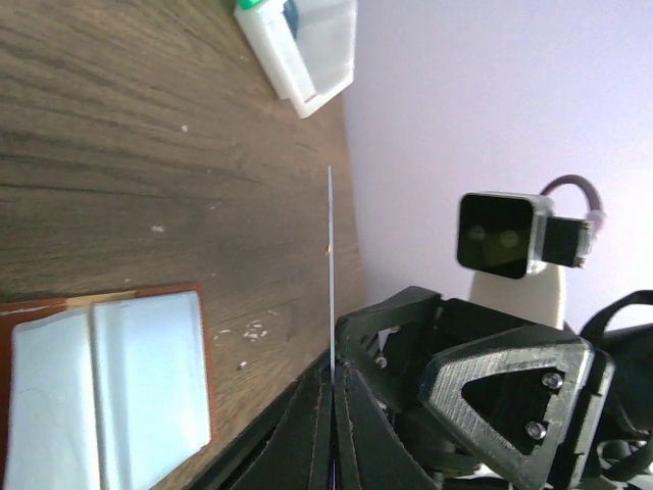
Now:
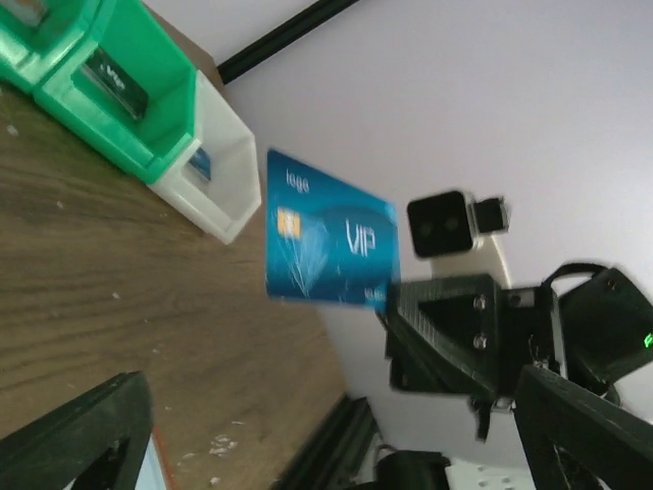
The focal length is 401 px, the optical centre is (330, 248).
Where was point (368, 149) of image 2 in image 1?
[463, 66]
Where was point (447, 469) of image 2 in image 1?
hidden
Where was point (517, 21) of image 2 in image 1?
out of view
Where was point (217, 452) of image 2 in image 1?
[251, 337]
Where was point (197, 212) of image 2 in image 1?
[283, 67]
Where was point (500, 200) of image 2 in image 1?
moved
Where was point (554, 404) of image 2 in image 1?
on the gripper
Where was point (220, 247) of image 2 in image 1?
[290, 120]
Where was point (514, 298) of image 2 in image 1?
moved
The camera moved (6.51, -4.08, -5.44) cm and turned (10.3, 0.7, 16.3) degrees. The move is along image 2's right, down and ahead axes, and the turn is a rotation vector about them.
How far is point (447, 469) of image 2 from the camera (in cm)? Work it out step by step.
Same point in image 1: hidden, so can't triangulate
Depth by eye ≈ 42.8 cm
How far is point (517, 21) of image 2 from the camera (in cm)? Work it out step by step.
Same point in image 1: out of view, so can't triangulate
Depth by eye ≈ 70.5 cm
